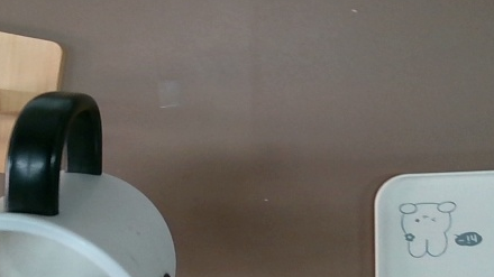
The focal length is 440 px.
the bear drawing how wide
Report lengths in millimetres. A rough figure will do.
=> I'd estimate 49 mm.
What is the Euclidean distance between the tray at (463,236) and the bear drawing at (426,221), in millimetres? A rough figure will do.
=> 44 mm
